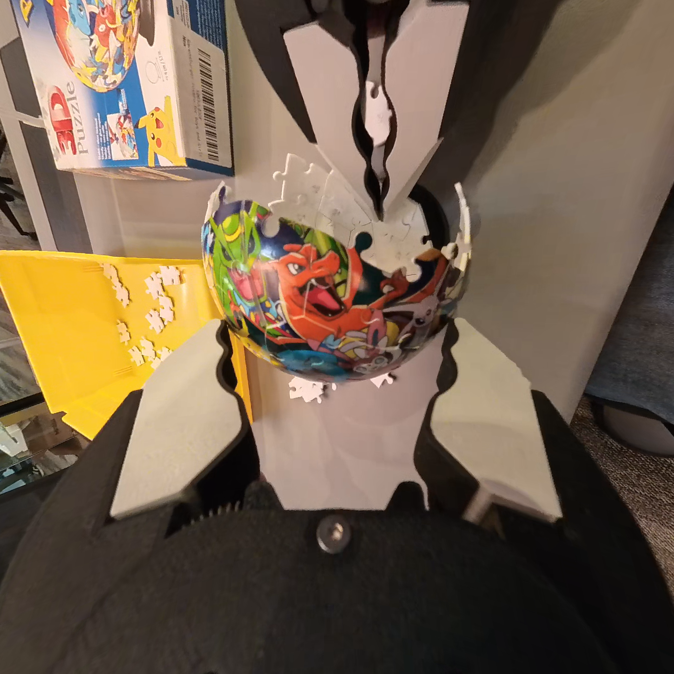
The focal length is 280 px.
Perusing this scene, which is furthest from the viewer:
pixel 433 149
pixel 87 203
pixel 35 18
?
pixel 87 203

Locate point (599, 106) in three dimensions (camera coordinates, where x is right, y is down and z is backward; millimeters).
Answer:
(125, -109, -134)

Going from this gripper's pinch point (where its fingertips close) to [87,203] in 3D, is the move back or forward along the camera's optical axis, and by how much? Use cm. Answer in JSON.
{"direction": "forward", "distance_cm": 23.3}

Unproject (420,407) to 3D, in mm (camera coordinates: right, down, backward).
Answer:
(67, 56, -227)

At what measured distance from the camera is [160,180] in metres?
0.29

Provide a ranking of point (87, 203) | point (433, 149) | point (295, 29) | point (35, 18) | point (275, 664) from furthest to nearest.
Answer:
point (87, 203), point (35, 18), point (433, 149), point (295, 29), point (275, 664)

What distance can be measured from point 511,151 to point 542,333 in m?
0.10

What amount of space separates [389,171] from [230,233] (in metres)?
0.09

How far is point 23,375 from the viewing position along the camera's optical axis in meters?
3.42

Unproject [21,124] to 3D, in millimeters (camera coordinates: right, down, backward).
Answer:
(-442, -299, -397)

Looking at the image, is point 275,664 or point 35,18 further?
point 35,18

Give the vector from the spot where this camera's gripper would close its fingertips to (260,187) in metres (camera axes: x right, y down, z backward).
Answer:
(-0.064, -0.116, -0.096)

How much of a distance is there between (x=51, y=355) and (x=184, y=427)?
44.9 centimetres

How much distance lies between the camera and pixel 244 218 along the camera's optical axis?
9.0cm

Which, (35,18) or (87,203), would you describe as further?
(87,203)

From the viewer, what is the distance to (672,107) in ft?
0.41

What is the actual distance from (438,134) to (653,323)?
0.18 metres

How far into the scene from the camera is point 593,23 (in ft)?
0.42

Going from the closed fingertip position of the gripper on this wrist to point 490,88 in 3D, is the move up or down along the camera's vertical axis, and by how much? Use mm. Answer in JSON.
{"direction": "up", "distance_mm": 122}

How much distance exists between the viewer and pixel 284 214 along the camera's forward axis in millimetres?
183

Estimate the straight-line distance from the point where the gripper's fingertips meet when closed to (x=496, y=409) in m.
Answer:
0.08

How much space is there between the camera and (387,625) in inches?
1.56

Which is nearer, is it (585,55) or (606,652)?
(606,652)

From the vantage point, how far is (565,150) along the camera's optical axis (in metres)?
0.14

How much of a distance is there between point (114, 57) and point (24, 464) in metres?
5.96

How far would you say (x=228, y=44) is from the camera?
0.21 metres

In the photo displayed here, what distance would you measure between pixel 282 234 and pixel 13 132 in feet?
2.06
